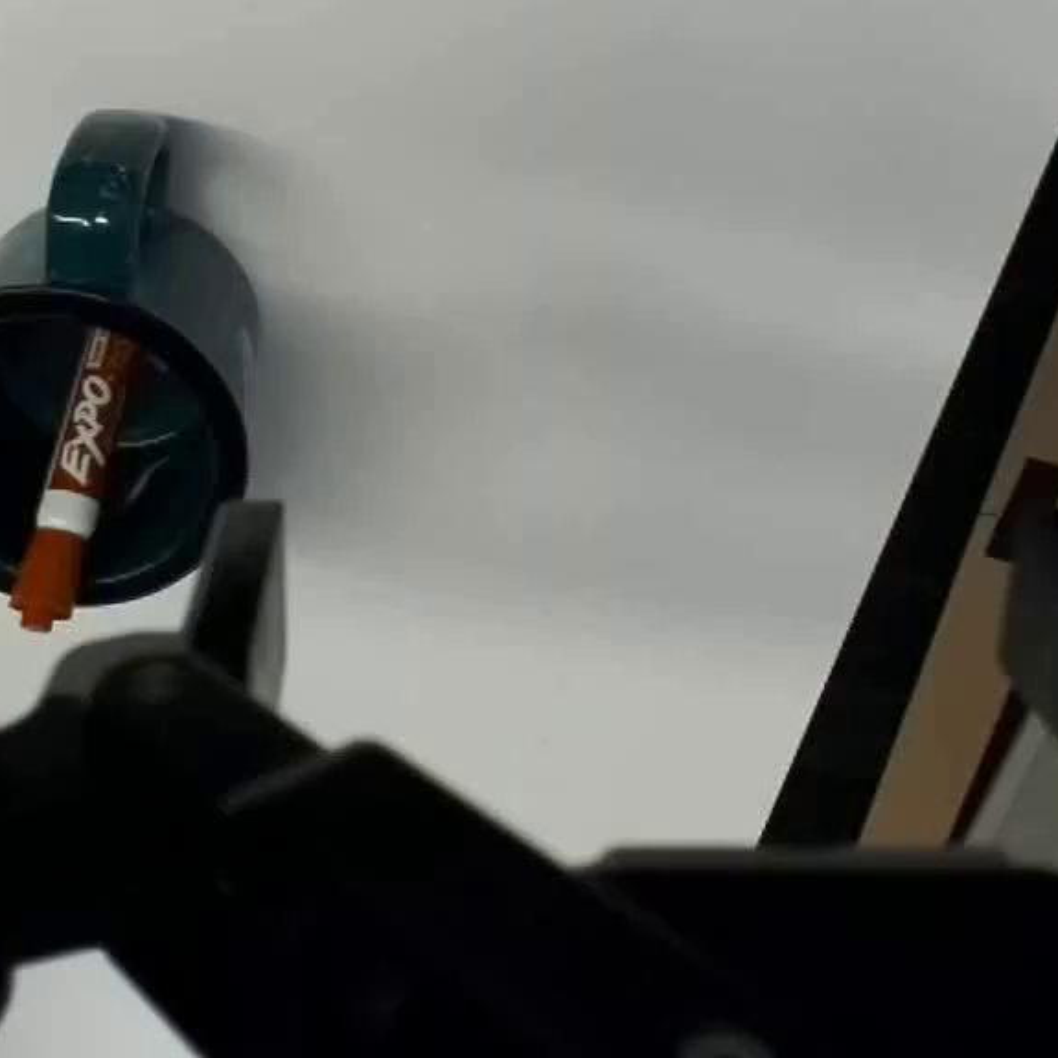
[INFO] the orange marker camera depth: 38.4 cm.
